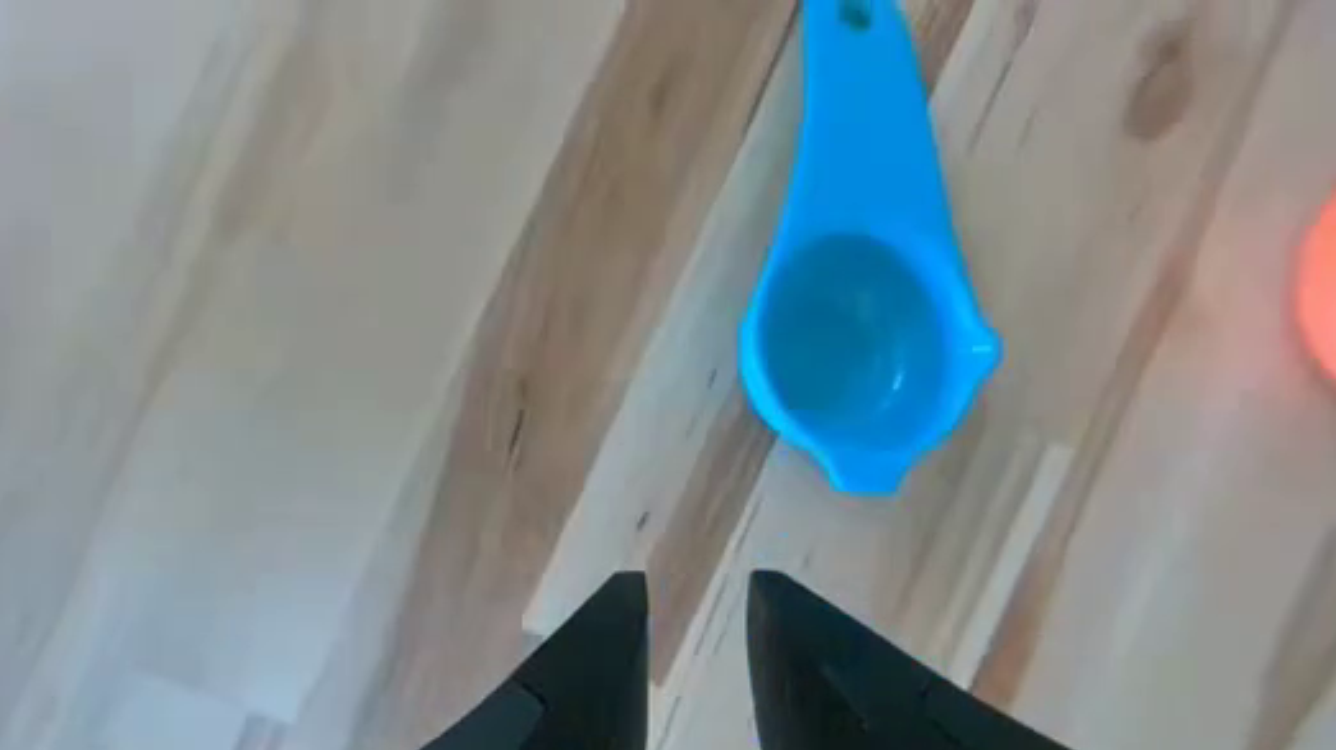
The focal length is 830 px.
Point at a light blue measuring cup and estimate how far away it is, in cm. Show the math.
Location: (866, 341)
Endpoints: (842, 488), (921, 78)
Apparent size = sqrt((921 - 842)^2 + (488 - 78)^2) = 418 px
Physical size: about 11.2 cm
Distance = focal length * physical size / apparent size = 830 * 11.2 / 418 = 22.2 cm
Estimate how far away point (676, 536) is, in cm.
23.3
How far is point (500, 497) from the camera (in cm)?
22.5
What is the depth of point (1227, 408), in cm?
25.7
